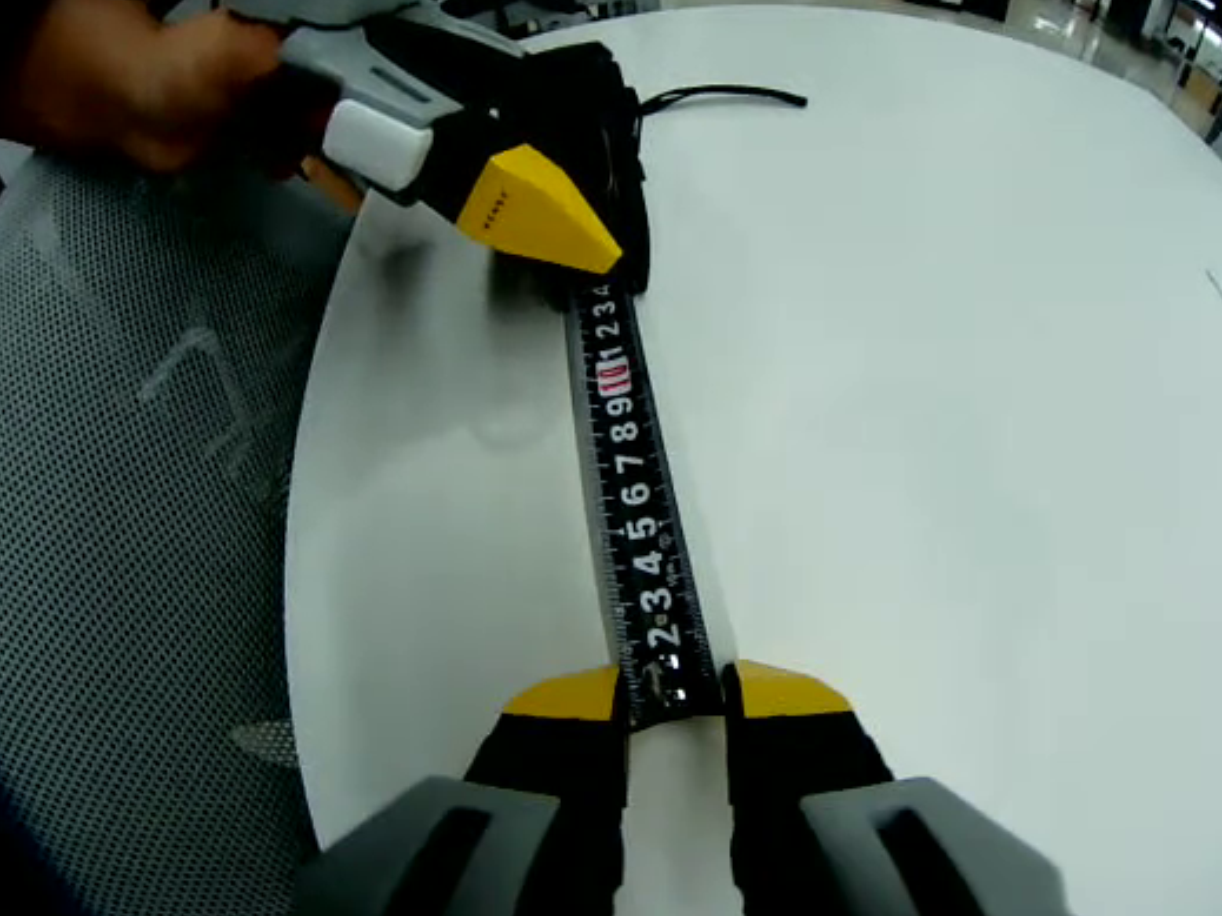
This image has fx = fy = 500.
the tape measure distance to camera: 12.2 cm.
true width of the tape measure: 2.4 cm.
